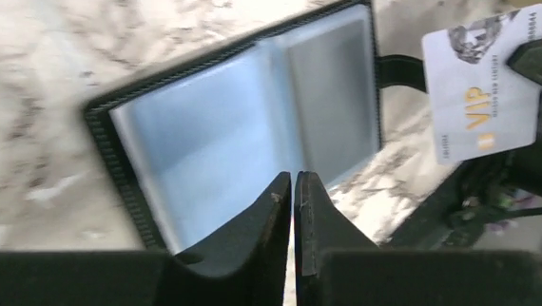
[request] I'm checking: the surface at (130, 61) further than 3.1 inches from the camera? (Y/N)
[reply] Y
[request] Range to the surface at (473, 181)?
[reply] 376 millimetres
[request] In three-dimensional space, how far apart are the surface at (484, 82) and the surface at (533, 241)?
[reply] 550 millimetres
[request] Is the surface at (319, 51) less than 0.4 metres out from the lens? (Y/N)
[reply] Y
